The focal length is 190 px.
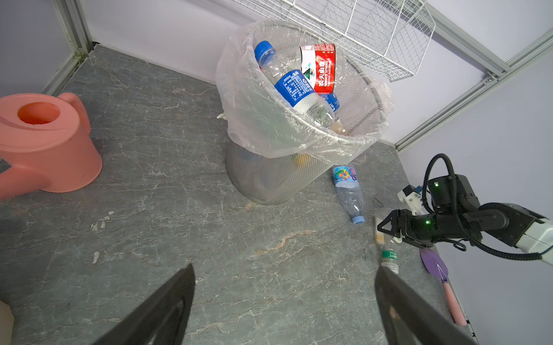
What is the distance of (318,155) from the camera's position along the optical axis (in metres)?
0.274

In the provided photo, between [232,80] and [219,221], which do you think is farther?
[219,221]

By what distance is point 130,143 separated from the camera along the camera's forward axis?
0.414 metres

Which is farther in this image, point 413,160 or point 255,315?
point 413,160

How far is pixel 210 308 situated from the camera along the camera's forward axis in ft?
1.114

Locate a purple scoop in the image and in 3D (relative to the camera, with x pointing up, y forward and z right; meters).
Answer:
(434, 262), at (-0.269, 0.602, 0.482)

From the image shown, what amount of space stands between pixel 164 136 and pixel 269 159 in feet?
0.921

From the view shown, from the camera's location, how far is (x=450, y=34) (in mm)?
530

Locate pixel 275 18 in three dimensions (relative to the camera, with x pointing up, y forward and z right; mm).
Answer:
(293, 400, -8)

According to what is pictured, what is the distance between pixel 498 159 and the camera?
609 millimetres

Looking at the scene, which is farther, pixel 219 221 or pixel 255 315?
pixel 219 221

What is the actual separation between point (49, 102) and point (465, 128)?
1091mm

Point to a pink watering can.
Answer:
(45,143)

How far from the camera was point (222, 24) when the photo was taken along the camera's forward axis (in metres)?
0.502

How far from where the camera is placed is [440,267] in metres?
0.596

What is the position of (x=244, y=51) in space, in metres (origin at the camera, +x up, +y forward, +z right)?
(0.149, 0.261, -0.046)

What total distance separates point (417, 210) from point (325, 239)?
0.232m

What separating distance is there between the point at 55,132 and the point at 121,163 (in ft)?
0.427

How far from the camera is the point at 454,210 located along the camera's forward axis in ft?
1.279
